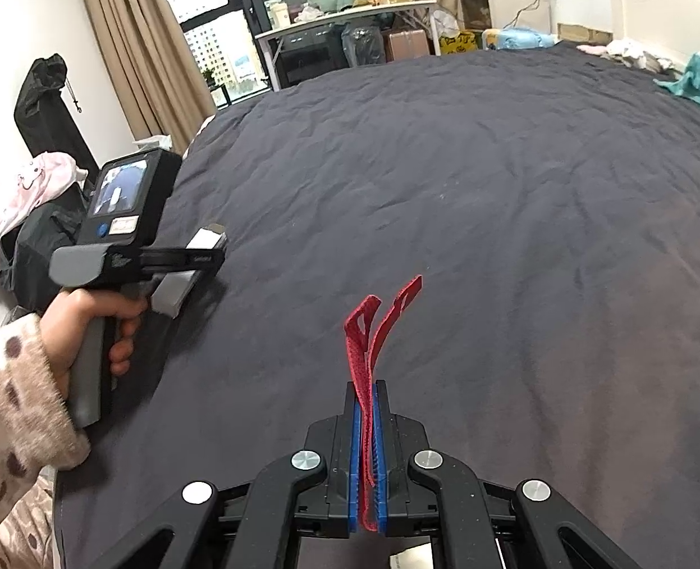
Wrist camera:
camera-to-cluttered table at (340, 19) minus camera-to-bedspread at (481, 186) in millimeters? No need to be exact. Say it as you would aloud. One thousand one hundred twenty millimetres.
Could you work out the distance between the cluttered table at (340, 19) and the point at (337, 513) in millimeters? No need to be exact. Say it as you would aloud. Two thousand forty-three millimetres.
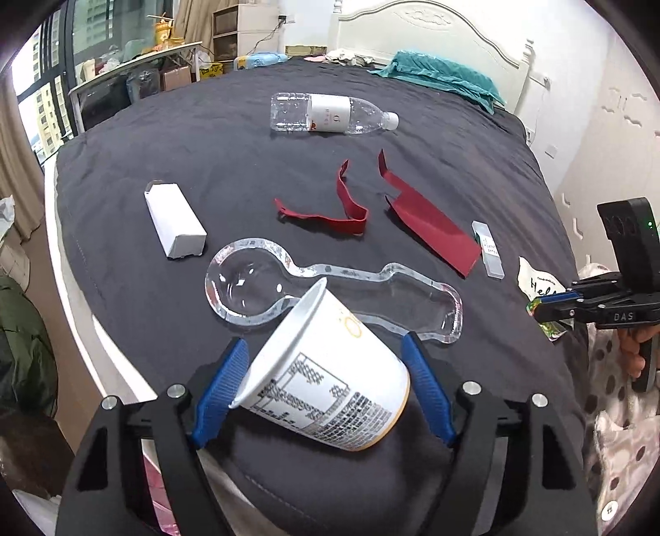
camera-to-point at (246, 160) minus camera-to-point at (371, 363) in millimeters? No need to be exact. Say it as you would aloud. One hundred ninety-four millimetres.
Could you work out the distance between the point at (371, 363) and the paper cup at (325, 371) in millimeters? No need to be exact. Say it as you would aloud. Nineteen millimetres.
